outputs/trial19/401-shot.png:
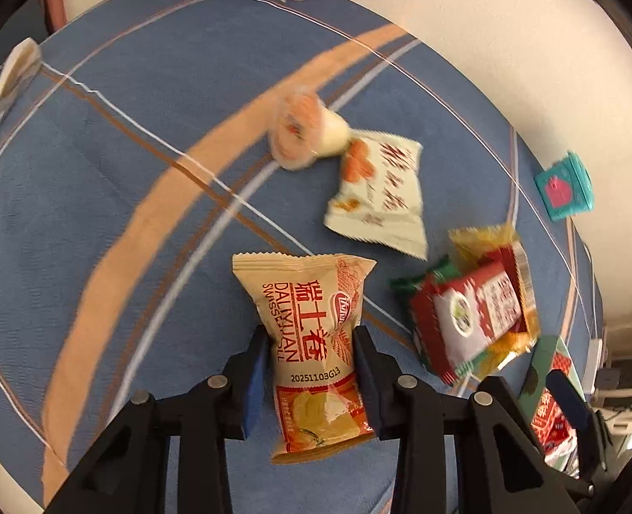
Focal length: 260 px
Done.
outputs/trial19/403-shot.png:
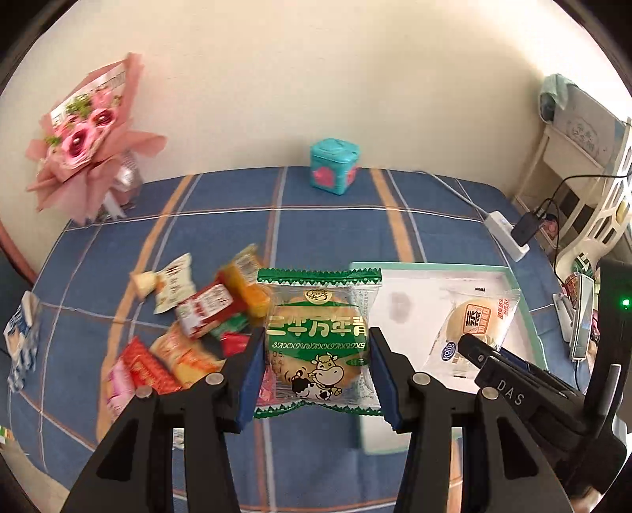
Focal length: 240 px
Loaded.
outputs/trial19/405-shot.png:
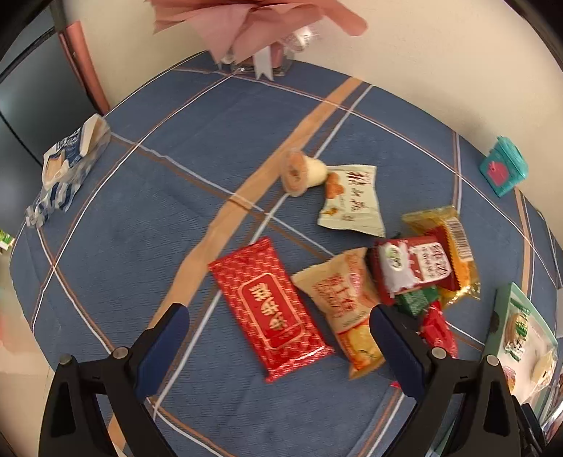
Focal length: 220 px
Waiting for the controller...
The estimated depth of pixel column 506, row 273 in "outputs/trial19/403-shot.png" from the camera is 32 centimeters.
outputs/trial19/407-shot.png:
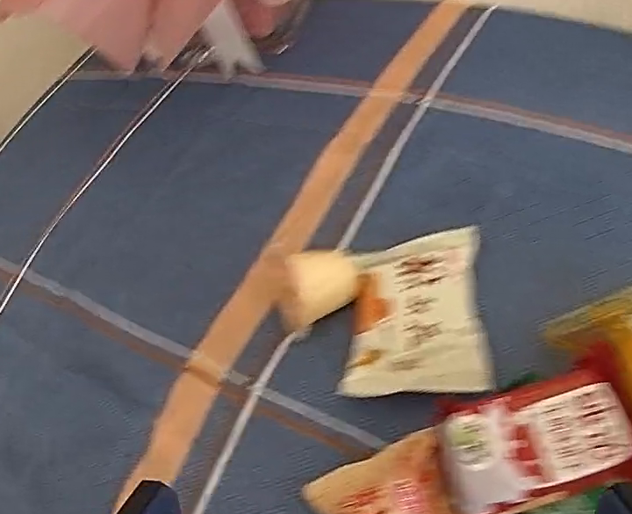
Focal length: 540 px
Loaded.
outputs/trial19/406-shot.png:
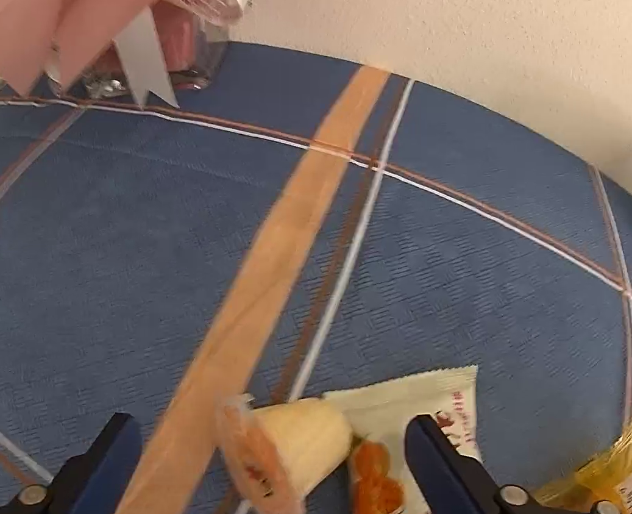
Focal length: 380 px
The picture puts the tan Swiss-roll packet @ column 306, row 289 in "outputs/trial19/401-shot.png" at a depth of 10 centimeters.
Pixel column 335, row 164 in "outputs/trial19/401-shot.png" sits 16 centimeters from the camera.
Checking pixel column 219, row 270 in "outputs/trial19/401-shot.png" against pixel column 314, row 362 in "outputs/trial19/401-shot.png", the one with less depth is pixel column 314, row 362 in "outputs/trial19/401-shot.png".
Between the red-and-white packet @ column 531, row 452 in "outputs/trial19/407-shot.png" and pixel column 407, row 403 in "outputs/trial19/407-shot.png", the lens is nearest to the red-and-white packet @ column 531, row 452 in "outputs/trial19/407-shot.png".
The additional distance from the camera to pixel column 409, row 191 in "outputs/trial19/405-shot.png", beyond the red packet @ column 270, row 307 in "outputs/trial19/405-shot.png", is 7 centimeters.
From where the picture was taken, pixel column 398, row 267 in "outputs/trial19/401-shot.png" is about 16 centimeters away.
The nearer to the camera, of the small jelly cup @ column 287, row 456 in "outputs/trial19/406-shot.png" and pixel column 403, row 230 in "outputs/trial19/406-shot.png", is the small jelly cup @ column 287, row 456 in "outputs/trial19/406-shot.png".
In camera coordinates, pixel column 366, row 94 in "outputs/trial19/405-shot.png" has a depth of 33 centimeters.
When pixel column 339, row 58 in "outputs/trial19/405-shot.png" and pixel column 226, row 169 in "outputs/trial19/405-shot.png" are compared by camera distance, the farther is pixel column 339, row 58 in "outputs/trial19/405-shot.png".
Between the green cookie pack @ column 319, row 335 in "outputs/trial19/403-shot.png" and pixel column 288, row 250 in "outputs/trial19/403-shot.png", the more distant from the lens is pixel column 288, row 250 in "outputs/trial19/403-shot.png".
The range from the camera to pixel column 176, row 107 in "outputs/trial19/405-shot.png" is 30 centimeters.
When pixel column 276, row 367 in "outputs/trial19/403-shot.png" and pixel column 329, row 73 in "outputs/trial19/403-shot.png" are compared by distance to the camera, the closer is pixel column 276, row 367 in "outputs/trial19/403-shot.png".
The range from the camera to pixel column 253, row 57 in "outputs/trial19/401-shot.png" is 16 centimeters.
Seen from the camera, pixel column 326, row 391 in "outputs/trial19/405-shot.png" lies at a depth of 15 centimeters.
